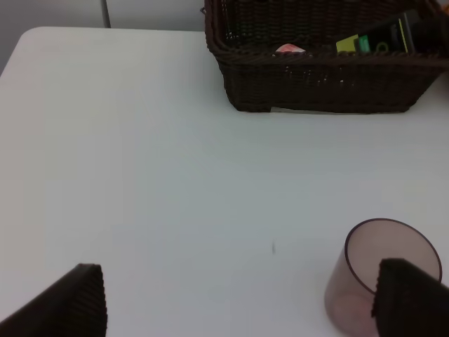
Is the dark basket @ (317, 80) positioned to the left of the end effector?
no

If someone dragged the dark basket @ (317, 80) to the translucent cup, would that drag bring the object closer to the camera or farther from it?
closer

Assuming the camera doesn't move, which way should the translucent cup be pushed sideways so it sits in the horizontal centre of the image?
left

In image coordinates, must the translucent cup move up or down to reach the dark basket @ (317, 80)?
up

